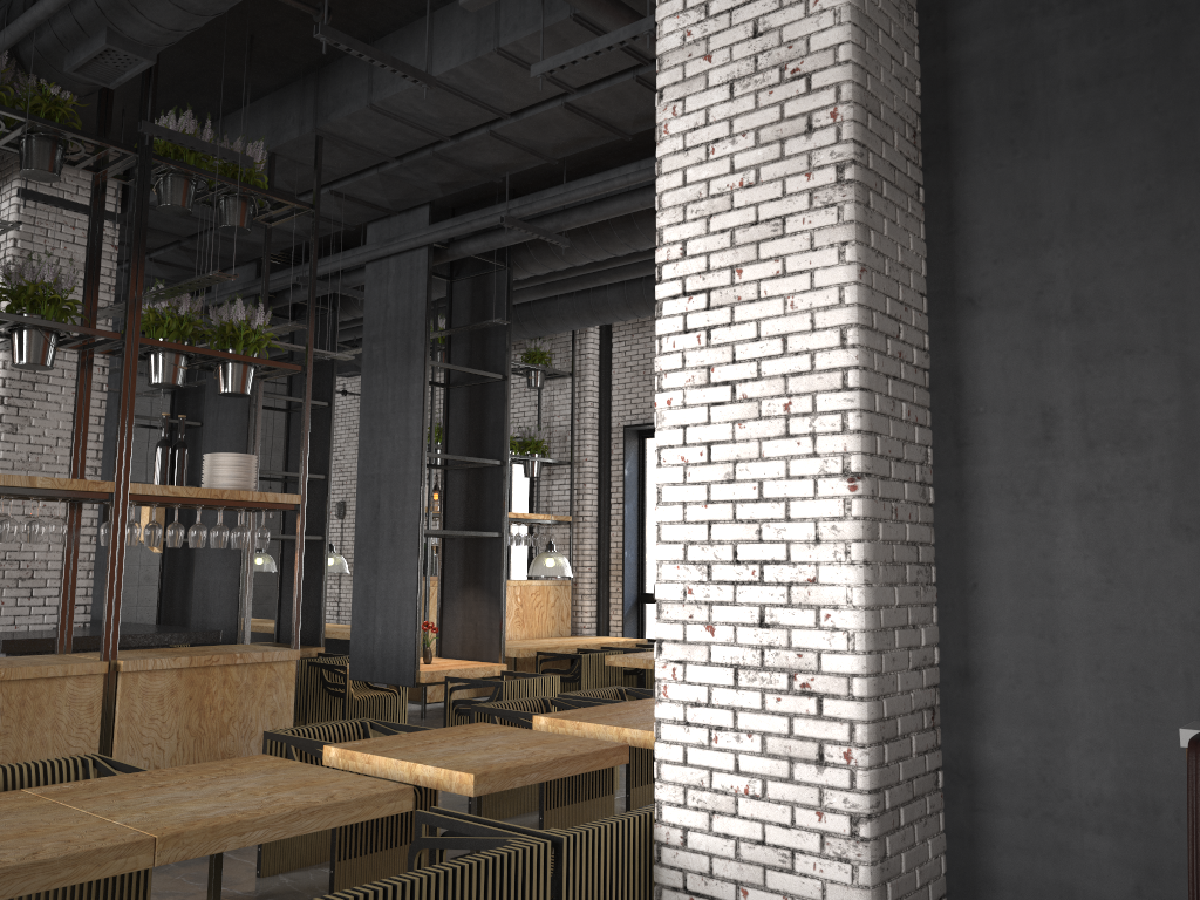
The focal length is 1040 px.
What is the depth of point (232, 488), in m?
6.74
